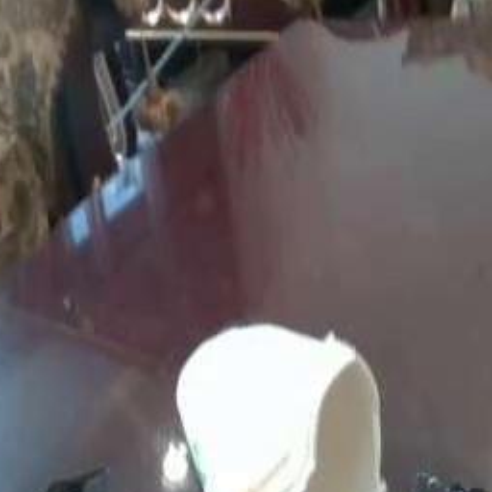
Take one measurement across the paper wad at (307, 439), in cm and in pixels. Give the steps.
Physical span ~ 8.0 cm
Edge pixels: (187, 447), (381, 435)
Span in the image = sqrt((381 - 187)**2 + (447 - 435)**2) = 194 px
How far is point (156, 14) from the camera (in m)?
1.664
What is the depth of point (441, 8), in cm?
118.1
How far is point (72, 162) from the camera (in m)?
1.074
